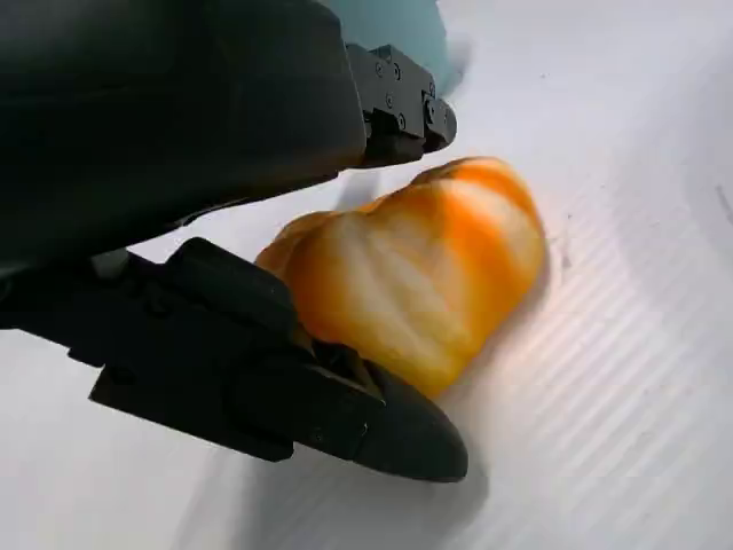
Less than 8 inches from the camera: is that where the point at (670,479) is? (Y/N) Y
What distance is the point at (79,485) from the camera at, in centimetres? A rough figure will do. 20 centimetres
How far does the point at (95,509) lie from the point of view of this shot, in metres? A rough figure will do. 0.18 metres
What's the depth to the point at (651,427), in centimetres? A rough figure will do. 10 centimetres
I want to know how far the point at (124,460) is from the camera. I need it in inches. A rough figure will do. 8 inches
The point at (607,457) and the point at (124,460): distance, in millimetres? 191 millimetres
